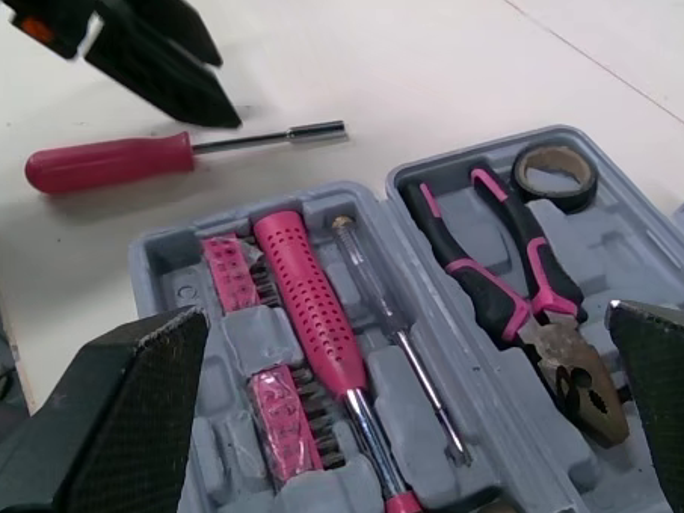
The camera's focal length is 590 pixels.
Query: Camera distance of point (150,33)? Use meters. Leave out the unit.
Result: 0.302
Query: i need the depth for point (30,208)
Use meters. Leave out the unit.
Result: 0.322
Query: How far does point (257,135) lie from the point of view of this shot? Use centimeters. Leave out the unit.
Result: 34.9
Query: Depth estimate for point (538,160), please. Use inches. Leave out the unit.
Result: 12.4
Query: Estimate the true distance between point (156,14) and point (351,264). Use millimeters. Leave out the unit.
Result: 184
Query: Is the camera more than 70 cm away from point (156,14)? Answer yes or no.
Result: no
